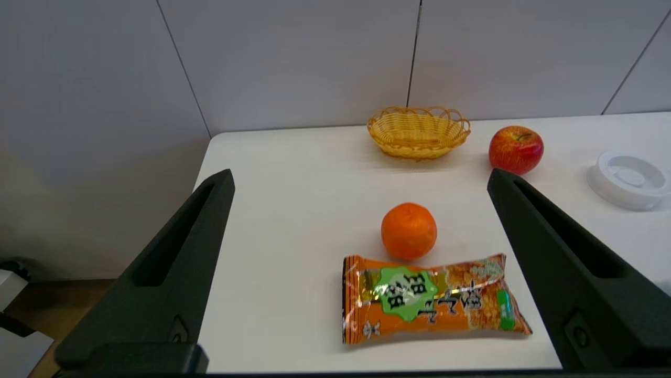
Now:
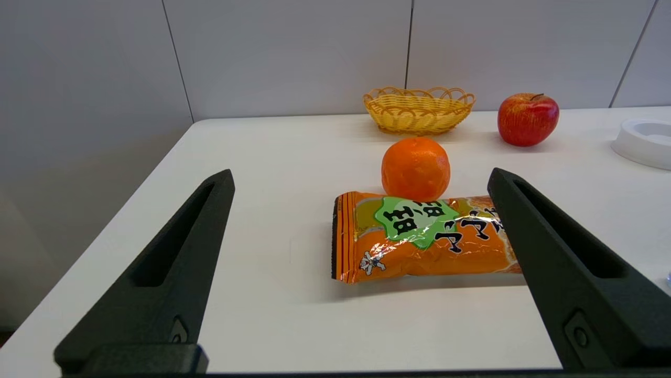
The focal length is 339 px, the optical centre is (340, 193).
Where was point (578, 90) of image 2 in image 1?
[574, 100]
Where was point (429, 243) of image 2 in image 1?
[413, 318]
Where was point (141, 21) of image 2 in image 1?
[153, 54]
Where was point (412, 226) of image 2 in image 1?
[401, 302]
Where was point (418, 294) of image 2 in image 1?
[404, 346]
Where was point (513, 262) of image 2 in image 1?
[474, 328]
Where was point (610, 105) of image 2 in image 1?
[603, 111]
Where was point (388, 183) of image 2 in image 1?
[386, 244]
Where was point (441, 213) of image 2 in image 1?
[424, 290]
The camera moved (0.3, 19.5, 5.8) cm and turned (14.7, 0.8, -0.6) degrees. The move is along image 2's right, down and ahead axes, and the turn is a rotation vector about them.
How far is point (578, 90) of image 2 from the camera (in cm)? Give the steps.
Same point in image 1: (574, 100)
Lens distortion: small
Without the rotation = (574, 100) rotated by (-14.7, -0.8, 0.6) degrees = (560, 192)
Disparity in y = 192 - 90 = 102 px
Pixels from centre = 192 - 193 = -1 px
Depth = (focal length * move down - pixels from centre * move ahead) / disparity = (339 * 19.5 - (-1) * 5.8) / 102 = (6610.5 - (-5.8)) / 102 = 6616.3 / 102 = 64.9 cm
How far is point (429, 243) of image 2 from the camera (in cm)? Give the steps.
Same point in image 1: (413, 318)
Lens distortion: small
Without the rotation = (413, 318) rotated by (-14.7, -0.8, 0.6) degrees = (416, 430)
Disparity in y = 430 - 243 = 187 px
Pixels from centre = 430 - 193 = 237 px
Depth = (focal length * move down - pixels from centre * move ahead) / disparity = (339 * 19.5 - 237 * 5.8) / 187 = (6610.5 - 1374.6) / 187 = 5235.9 / 187 = 28.0 cm
